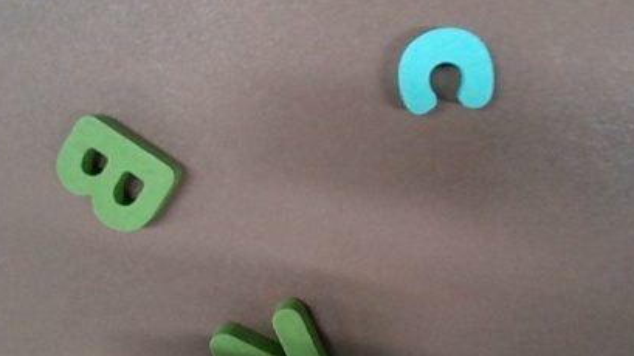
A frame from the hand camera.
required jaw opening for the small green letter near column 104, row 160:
3.2cm
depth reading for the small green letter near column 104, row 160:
17.1cm
